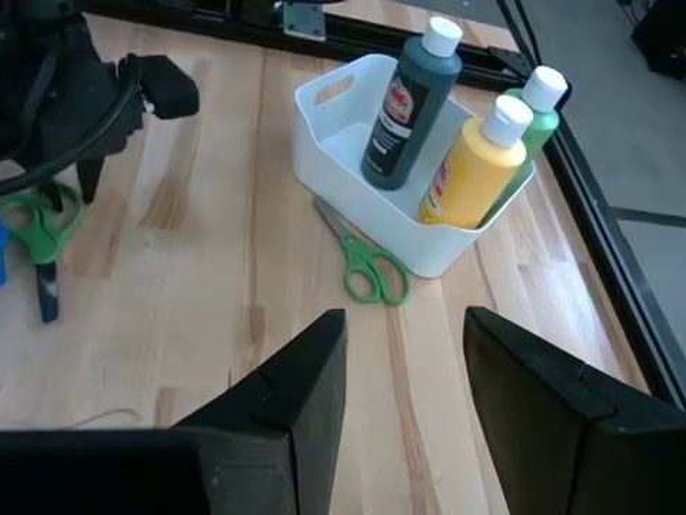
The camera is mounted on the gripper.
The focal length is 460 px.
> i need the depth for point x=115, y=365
312 millimeters
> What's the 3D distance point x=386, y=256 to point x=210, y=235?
149 millimeters
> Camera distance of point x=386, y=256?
413 millimeters
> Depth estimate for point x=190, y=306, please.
347 millimeters
